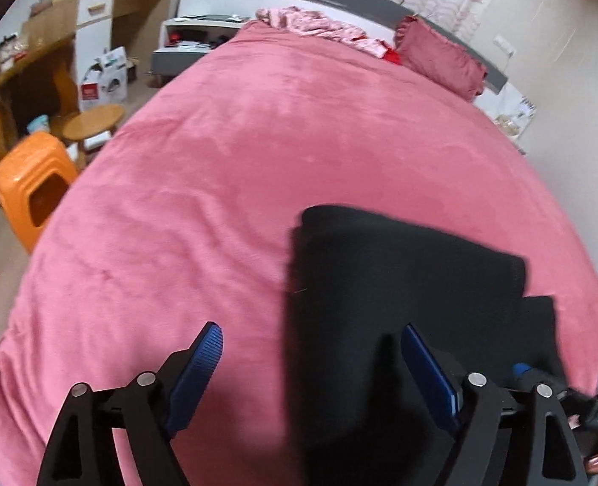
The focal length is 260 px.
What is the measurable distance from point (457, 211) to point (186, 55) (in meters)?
1.57

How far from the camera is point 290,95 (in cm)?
39.4

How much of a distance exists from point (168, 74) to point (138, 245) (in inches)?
61.90

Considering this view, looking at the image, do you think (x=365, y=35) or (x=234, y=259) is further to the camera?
(x=365, y=35)

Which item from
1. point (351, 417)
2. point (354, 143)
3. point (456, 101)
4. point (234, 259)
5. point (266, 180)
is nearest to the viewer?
point (351, 417)

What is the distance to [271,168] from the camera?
0.27 metres

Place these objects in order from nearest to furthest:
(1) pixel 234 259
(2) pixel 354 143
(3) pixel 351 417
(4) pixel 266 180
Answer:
(3) pixel 351 417 → (1) pixel 234 259 → (4) pixel 266 180 → (2) pixel 354 143

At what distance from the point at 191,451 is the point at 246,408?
4.9 centimetres

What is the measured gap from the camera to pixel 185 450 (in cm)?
11.2

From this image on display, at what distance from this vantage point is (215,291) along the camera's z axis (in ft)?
0.61

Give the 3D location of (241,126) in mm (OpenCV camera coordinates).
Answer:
(-74, -148, 306)

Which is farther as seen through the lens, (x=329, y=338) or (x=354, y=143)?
(x=354, y=143)

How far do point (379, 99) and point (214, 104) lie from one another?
383 mm

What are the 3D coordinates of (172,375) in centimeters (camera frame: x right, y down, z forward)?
(-4.2, 4.3, 7.1)

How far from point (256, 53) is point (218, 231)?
59.3 centimetres

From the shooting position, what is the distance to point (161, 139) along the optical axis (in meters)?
0.26

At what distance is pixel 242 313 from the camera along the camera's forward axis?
0.594 ft

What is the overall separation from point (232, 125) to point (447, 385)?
336 millimetres

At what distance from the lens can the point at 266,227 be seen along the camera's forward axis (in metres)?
0.23

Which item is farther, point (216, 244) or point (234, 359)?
point (216, 244)

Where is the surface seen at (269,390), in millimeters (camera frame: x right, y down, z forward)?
(-21, 97, 153)

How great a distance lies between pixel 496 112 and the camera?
151.9 cm

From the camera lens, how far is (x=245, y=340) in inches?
6.65
